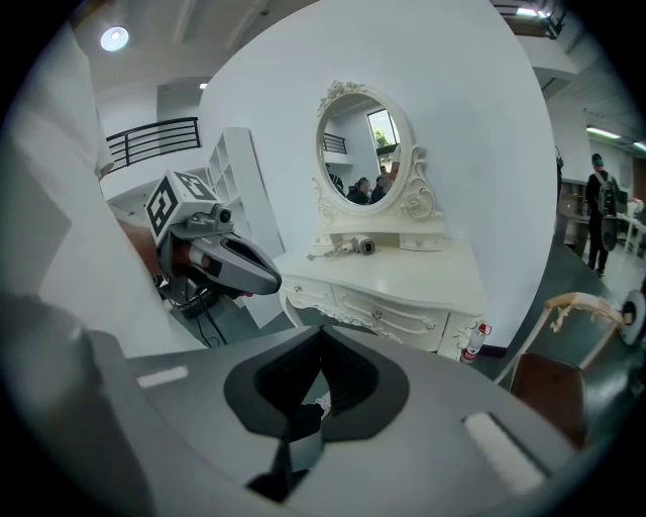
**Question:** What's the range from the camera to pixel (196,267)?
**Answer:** 14.4 centimeters

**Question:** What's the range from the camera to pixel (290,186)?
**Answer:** 113.0 centimeters

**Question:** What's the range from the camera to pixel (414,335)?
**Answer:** 39.3 centimeters

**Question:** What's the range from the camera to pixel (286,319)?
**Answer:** 147.4 centimeters

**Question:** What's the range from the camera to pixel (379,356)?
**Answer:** 6.4 centimeters

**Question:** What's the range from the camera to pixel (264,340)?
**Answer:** 8.1 centimeters

